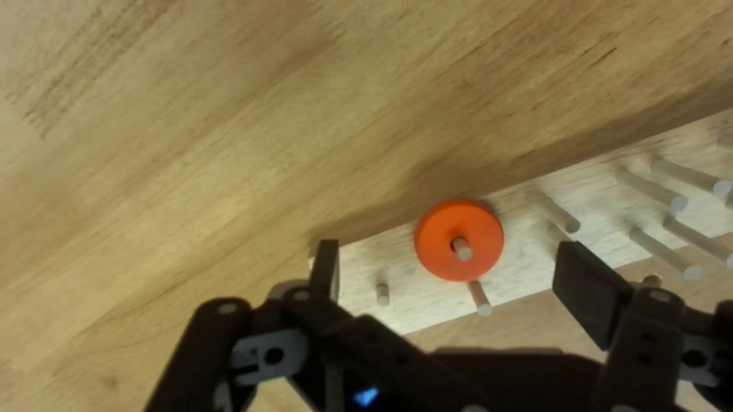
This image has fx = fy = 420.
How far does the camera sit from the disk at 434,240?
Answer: Around 7.3 in
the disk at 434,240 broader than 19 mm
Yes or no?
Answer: Yes
